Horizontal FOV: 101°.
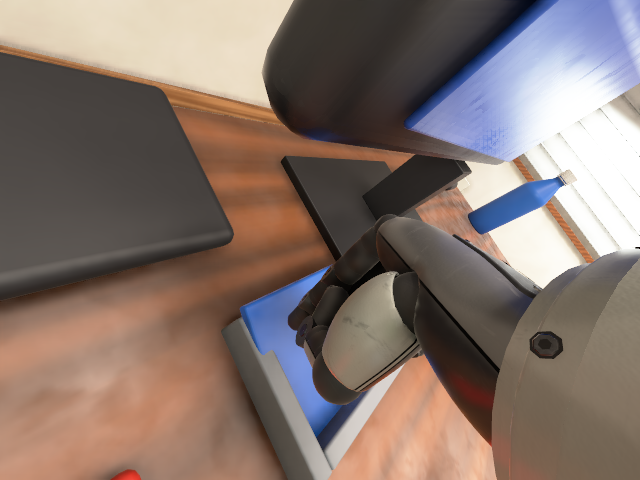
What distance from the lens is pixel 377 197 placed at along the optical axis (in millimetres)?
349

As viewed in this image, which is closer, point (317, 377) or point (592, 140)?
point (317, 377)

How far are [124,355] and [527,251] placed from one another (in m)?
3.454

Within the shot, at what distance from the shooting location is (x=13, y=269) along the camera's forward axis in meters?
0.107

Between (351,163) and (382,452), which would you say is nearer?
(382,452)

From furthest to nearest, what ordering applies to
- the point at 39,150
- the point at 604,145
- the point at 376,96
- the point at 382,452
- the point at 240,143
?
the point at 604,145
the point at 240,143
the point at 382,452
the point at 39,150
the point at 376,96

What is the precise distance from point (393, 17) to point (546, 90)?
0.458 ft

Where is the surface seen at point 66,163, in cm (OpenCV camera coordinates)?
(-13.2, -4.0, 13.7)

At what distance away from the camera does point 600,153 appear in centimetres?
225.8

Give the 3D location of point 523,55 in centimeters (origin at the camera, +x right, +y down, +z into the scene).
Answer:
(6.7, -6.0, 8.6)

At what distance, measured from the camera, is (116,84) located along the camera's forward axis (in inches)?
7.05

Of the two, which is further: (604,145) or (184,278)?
(604,145)

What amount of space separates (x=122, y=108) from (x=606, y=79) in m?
0.358

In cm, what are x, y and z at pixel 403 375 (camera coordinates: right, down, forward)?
(8.4, 13.6, 26.5)

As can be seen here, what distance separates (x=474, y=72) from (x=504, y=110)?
0.077 m

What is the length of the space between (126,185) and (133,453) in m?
0.136

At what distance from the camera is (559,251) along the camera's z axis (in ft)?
8.490

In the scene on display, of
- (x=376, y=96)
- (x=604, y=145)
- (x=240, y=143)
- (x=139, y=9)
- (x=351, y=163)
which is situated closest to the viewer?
(x=376, y=96)

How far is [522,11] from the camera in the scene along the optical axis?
75 mm

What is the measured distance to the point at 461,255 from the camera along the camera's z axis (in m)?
0.071

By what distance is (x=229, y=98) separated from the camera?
1.392 metres

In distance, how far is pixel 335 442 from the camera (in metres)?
0.155

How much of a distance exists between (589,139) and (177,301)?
3.344 meters
